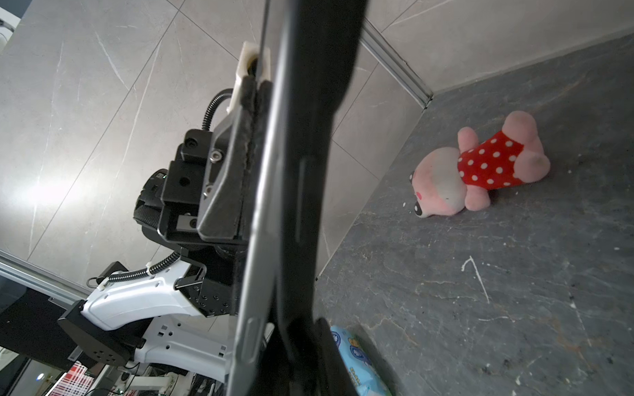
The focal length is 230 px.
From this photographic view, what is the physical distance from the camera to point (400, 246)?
0.49m

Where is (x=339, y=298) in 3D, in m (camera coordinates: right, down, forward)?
(0.052, 0.226, 0.566)

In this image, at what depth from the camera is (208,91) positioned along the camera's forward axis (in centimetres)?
59.7

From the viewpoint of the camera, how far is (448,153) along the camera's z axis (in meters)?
0.41

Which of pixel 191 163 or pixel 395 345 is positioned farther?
pixel 395 345

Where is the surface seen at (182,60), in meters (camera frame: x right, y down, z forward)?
(-0.347, -0.330, 0.570)

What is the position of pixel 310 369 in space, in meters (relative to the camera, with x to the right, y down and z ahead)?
(-0.002, 0.049, 0.071)

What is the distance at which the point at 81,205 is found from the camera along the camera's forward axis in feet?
1.80

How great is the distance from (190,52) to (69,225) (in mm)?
514

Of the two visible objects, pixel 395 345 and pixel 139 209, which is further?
pixel 395 345

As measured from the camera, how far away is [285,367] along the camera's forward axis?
0.07 m

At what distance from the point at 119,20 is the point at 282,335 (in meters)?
0.78

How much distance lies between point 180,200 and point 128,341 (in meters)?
0.34

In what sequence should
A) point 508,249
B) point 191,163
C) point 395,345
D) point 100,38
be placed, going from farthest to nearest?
point 100,38
point 395,345
point 508,249
point 191,163

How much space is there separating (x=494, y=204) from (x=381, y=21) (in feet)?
1.73

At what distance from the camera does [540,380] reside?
0.805 ft

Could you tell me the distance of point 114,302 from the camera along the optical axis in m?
0.28

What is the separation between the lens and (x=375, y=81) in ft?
2.36

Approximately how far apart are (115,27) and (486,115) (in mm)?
858

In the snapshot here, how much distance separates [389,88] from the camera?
0.73m

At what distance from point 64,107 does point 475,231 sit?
2.954ft

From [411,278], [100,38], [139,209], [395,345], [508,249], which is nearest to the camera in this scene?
[139,209]

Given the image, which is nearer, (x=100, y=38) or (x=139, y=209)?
(x=139, y=209)
